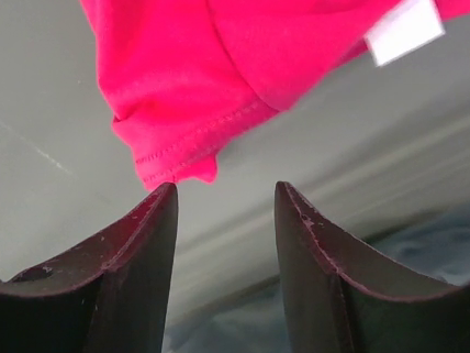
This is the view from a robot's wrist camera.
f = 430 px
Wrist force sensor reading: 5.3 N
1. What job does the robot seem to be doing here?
It seems to be handling a piece of clothing or cloth laid on a flat surface.
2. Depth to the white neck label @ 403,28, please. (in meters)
It's about 0.145 m away.
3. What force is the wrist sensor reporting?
5.3 N
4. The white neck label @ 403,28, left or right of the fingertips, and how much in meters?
From here, 0.061 m right.
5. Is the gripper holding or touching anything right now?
No, its two fingers are open with nothing between them.
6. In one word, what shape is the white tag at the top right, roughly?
Rectangular
